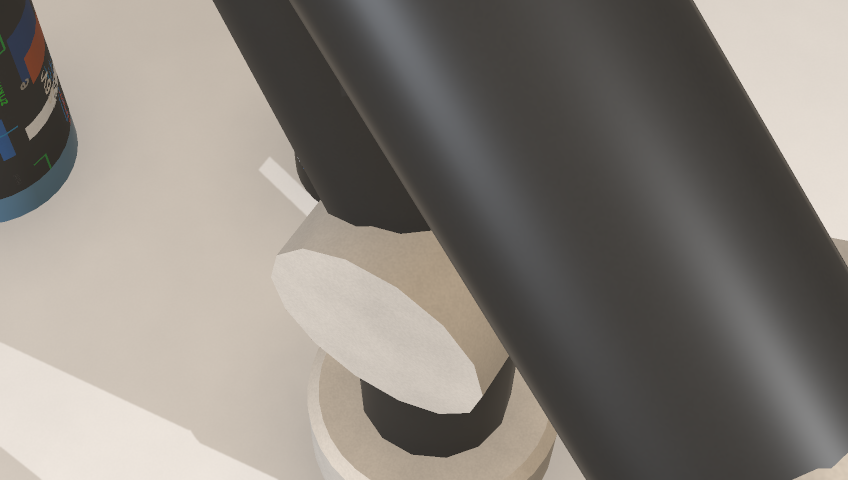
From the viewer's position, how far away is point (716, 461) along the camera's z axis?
7.26 inches

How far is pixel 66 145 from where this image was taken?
52.7 cm

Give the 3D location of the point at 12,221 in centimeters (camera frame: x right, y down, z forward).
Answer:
(-16.0, -0.7, 52.5)

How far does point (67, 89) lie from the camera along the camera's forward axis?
1.835 feet

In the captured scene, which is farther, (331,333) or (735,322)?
(331,333)

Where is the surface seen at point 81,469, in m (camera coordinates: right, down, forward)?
(-0.120, 0.081, 0.473)

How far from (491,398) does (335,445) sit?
0.059 m

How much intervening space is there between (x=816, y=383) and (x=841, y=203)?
0.372 m

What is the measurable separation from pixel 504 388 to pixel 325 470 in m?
0.077

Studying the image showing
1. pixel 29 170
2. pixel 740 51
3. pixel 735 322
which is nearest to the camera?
pixel 735 322

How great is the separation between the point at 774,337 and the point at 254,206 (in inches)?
14.49

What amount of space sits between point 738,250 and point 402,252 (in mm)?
156

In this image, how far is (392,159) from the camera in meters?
0.199

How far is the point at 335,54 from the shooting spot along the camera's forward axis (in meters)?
0.191

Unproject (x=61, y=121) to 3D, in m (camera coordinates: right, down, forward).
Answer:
(-0.139, -0.046, 0.518)

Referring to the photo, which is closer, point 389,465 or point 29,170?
point 389,465

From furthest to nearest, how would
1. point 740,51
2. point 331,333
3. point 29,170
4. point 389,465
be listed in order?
point 740,51, point 29,170, point 389,465, point 331,333

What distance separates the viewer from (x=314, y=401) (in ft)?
1.483

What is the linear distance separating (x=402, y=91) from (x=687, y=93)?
38 millimetres

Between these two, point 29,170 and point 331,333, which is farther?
point 29,170

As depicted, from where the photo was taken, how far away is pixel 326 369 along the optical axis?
1.497ft

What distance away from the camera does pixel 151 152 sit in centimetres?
54.4

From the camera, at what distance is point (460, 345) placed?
0.331m
